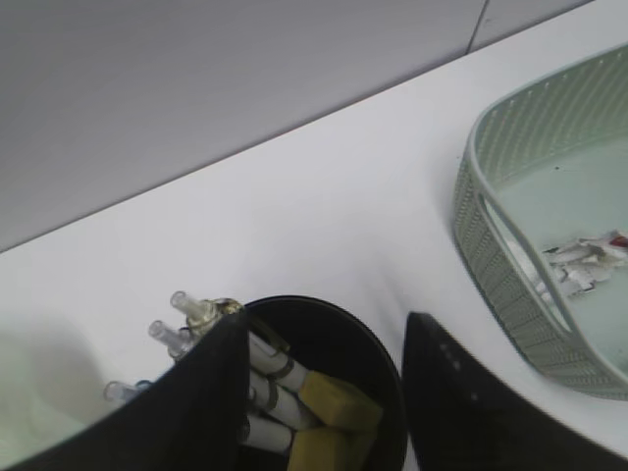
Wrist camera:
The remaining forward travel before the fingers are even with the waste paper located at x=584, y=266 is 15.2 centimeters.
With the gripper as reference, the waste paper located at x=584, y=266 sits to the right.
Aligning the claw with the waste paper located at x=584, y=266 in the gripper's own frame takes 15.3 centimeters right and 5.5 centimeters down.
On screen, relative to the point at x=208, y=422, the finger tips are higher.
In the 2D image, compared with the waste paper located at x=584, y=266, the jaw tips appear lower.
